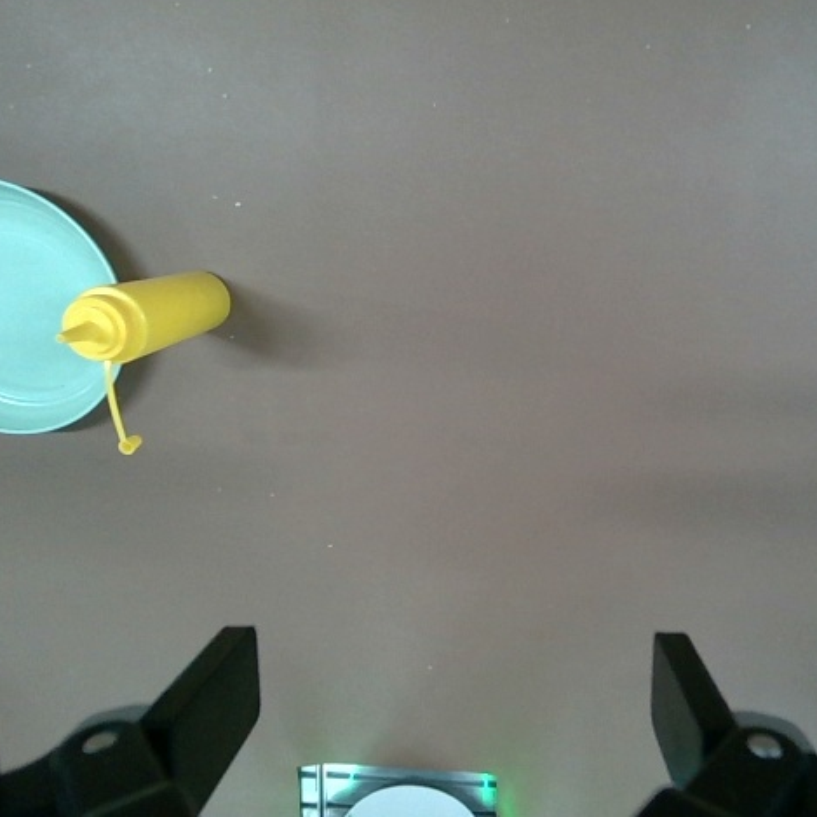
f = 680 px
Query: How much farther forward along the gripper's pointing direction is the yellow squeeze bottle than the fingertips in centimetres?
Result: 24.5 centimetres
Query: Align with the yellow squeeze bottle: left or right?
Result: left
